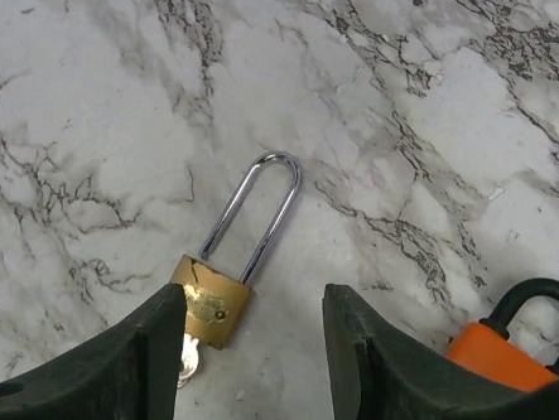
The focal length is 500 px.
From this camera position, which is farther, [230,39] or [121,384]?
[230,39]

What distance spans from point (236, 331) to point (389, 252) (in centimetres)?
6.6

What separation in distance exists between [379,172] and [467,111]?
0.043 meters

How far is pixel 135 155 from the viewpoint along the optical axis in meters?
0.213

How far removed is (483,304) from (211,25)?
0.163m

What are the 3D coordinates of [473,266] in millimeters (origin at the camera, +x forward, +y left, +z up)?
(185, -73, -21)

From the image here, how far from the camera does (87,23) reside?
9.12 inches

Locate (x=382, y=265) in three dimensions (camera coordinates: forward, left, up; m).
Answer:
(0.190, -0.040, -0.021)

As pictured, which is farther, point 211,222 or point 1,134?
point 1,134

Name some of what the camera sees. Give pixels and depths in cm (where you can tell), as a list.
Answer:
- orange padlock (509,350): 15.9 cm
- brass long-shackle padlock (212,295): 18.4 cm
- small silvery key (187,362)

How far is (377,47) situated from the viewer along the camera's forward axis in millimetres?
211

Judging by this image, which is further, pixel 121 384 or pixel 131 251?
pixel 131 251

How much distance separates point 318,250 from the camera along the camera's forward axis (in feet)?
0.636

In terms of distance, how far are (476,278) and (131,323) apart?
130 millimetres

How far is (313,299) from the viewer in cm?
19.0

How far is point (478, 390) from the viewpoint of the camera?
70 millimetres

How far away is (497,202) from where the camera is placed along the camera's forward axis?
0.622ft

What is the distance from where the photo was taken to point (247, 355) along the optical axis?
0.188m
